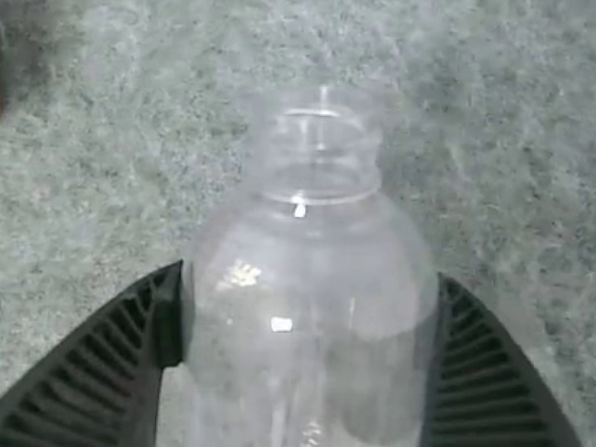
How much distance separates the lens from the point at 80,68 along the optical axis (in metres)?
0.209

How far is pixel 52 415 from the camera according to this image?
9.2 cm

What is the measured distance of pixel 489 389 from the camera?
0.331 feet

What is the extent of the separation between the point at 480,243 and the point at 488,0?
0.079 m

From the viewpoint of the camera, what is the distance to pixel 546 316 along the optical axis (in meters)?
0.202

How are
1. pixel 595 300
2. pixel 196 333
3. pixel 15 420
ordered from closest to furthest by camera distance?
pixel 15 420 < pixel 196 333 < pixel 595 300

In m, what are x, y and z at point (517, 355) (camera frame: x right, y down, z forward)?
(0.034, 0.021, 0.106)

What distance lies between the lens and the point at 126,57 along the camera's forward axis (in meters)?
0.209

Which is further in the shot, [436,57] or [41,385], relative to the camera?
[436,57]

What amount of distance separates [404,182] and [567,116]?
2.18 inches

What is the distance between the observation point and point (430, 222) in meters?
0.205

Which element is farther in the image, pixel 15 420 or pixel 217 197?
pixel 217 197

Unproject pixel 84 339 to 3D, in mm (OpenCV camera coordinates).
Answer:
(-35, 19, 108)

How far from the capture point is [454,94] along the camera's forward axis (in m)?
0.208

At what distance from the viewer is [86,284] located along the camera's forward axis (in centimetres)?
20.3

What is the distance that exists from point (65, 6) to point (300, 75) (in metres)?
0.082

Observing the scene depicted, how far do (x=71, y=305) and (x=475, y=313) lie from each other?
13.3 centimetres

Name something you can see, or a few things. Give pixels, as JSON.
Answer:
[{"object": "uncapped clear bottle", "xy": [305, 313]}]
